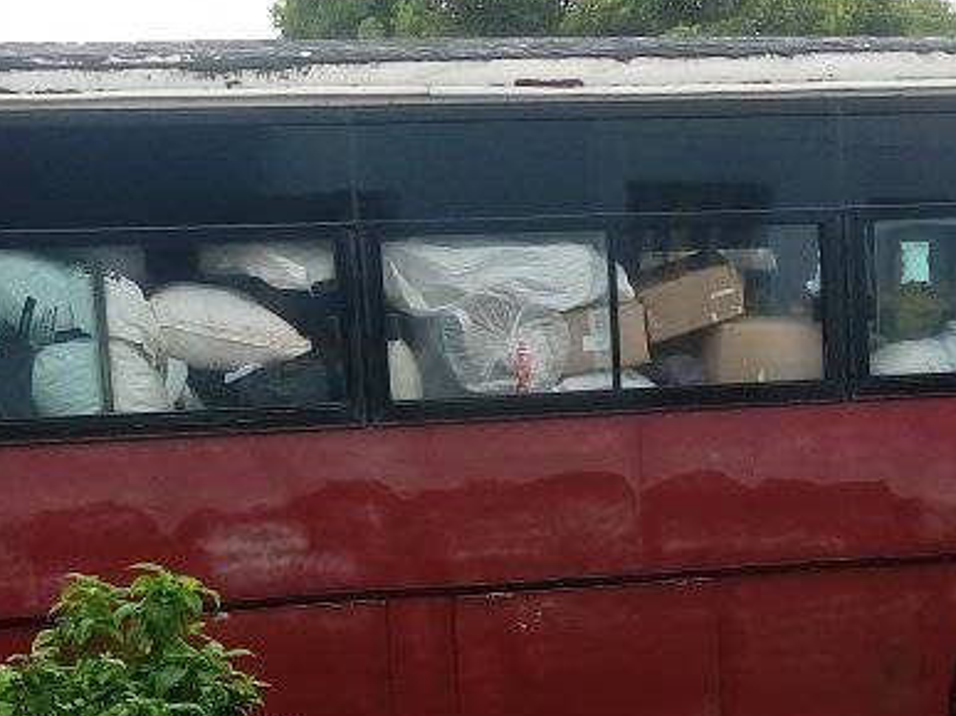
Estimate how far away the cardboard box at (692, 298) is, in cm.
662.9
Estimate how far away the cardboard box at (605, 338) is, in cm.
657.8
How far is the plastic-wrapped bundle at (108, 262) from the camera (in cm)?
618.8
